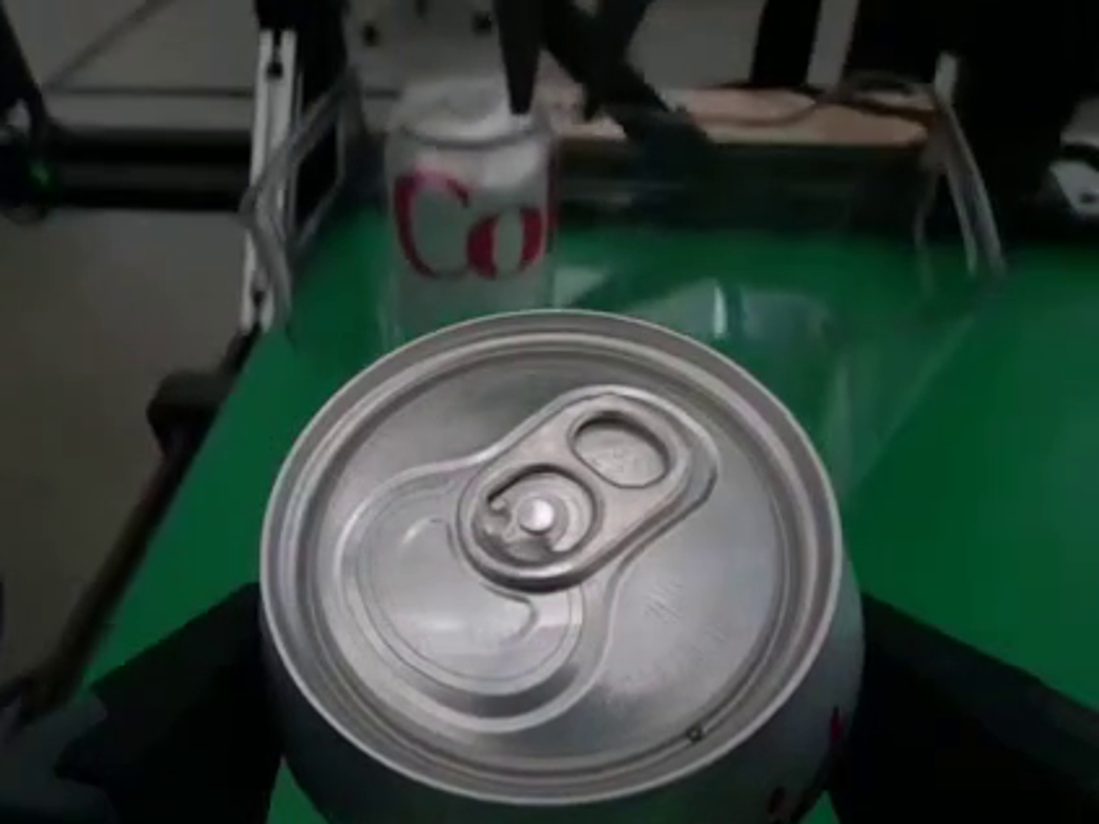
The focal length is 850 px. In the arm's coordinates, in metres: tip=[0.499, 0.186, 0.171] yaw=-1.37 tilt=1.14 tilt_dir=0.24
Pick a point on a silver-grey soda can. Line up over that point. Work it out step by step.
Silver-grey soda can: at (567, 632)
Spot straight below the gripper: (526, 614)
Gap right in the image ≈ 0.003 m
Gap up in the image ≈ -0.021 m
Image right, in the arm's axes = (cos(yaw), sin(yaw)) = (cos(-1.37), sin(-1.37)) = (0.199, -0.980)
Image up, in the arm's axes = (-sin(yaw), cos(yaw)) = (0.980, 0.199)
Move = gap right · image right + gap up · image up = 0.003 · (0.199, -0.980) + (-0.021) · (0.980, 0.199) = (-0.020, -0.007) m
Target = tip + move = (0.499, 0.186) + (-0.020, -0.007) = (0.479, 0.179) m
Distance to move = √((-0.020)² + (-0.007)²) = 0.021 m
Already lined up (within 0.02 m)? 0.021 ≥ 0.02, so no
